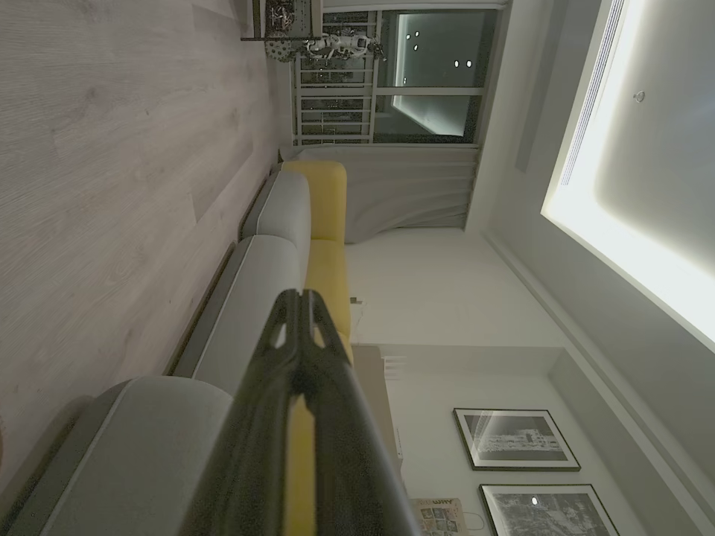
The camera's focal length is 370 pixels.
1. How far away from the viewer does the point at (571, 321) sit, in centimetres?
about 307.9 cm
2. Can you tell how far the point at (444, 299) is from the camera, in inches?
about 126.1 in
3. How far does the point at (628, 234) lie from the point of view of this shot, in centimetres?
about 293.9 cm
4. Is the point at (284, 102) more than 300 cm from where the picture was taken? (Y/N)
Y
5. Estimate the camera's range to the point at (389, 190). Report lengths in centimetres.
about 397.8 cm
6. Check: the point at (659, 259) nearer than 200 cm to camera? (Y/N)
N
